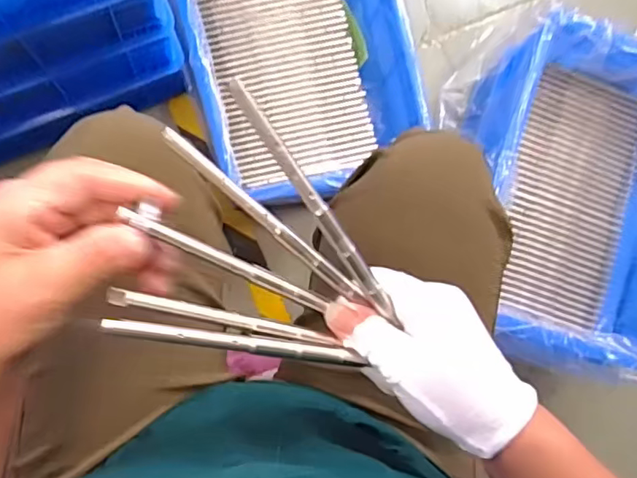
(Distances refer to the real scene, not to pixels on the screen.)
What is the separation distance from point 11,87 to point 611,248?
31.77 inches

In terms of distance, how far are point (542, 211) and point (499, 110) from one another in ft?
0.497

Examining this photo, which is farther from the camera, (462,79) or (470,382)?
(462,79)

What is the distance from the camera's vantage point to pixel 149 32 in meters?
0.671

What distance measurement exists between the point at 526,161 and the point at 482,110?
3.75 inches

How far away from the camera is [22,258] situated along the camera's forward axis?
0.257 metres

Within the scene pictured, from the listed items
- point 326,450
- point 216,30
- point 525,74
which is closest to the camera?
point 326,450

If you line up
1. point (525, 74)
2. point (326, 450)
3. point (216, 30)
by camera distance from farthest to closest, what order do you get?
point (216, 30)
point (525, 74)
point (326, 450)

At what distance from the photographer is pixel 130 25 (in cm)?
64.0

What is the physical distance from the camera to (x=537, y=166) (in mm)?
810

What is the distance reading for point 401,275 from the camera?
0.320 metres

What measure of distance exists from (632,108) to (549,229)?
20.9 cm

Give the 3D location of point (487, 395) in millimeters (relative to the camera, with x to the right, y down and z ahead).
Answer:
(88, 83, 291)

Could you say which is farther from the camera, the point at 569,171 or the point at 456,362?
the point at 569,171

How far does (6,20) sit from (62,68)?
0.124 metres

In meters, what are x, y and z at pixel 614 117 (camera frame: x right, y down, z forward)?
(0.413, -0.165, 0.827)

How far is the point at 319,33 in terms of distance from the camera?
857mm

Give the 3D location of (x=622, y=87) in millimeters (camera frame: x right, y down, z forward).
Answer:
(425, -207, 831)

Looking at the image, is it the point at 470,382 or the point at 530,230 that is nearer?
the point at 470,382

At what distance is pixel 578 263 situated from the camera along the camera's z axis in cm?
81.5

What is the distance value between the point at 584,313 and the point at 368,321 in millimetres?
628

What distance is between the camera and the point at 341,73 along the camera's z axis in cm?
85.3

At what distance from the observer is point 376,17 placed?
34.81 inches
